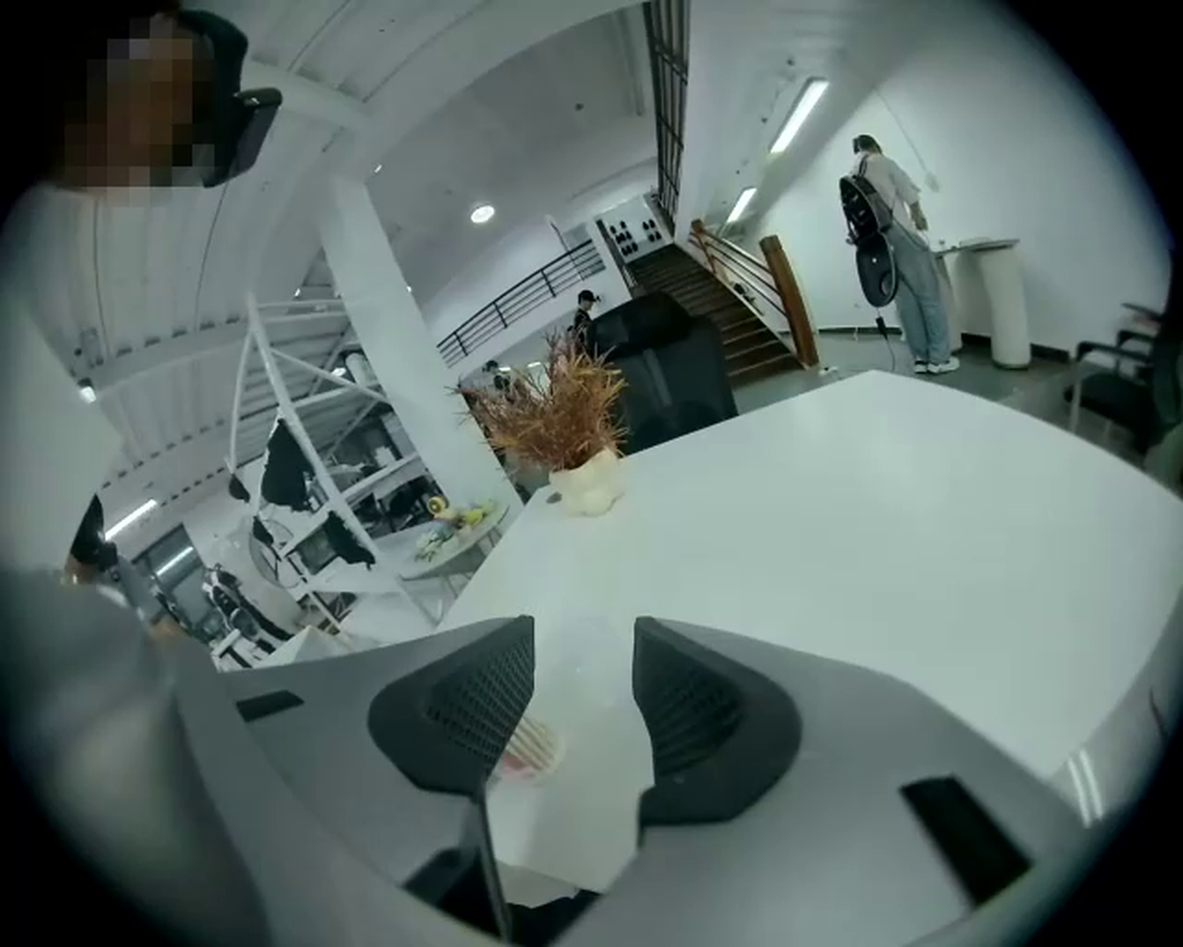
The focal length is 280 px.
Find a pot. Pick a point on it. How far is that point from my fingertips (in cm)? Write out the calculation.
Where the fingertips would meet: at (568, 611), depth: about 10.7 cm
Pot: at (588, 483), depth: about 40.3 cm
Forward = object depth - fingertip depth = 40.3 - 10.7 = 29.6 cm
Right of the fingertips: about 1.1 cm
Down from the fingertips: about -4.7 cm
Distance = sqrt(forward^2 + right^2 + down^2) = sqrt(29.6^2 + 1.1^2 + (-4.7)^2) = 30.0 cm
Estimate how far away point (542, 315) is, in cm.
558.6
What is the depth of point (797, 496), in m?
0.26
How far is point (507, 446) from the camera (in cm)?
37.7
